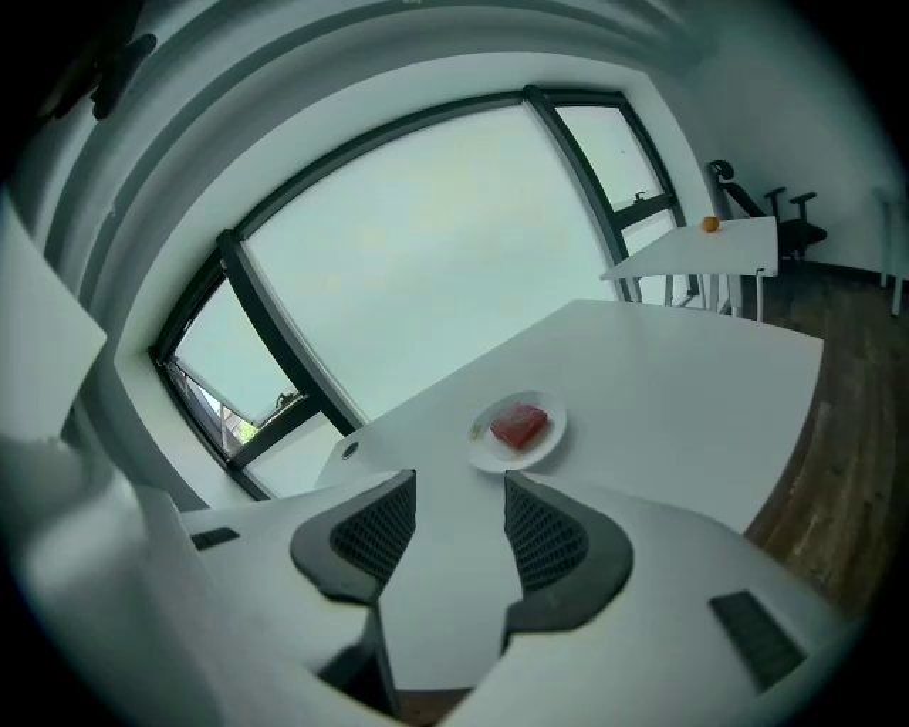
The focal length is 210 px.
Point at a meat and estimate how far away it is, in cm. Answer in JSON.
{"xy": [521, 425], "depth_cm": 26.3}
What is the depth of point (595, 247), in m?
0.935
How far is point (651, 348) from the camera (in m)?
0.259
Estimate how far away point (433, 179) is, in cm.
74.3
